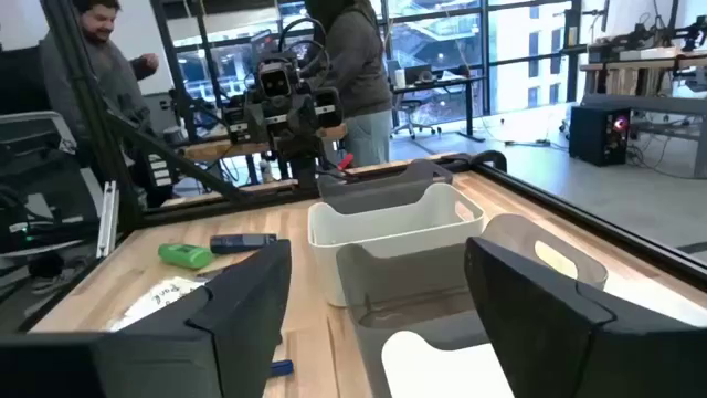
(1) The gripper needs to line up with the white bin near <405, 238>; what side-to-side move does that take?
A) 0.04 m right
B) 0.04 m left
Solution: A
(2) Along the approach vector, what's the offset from the TCP to the white bin near <405, 238>?
A) 0.70 m
B) 0.23 m
C) 0.41 m
Solution: B
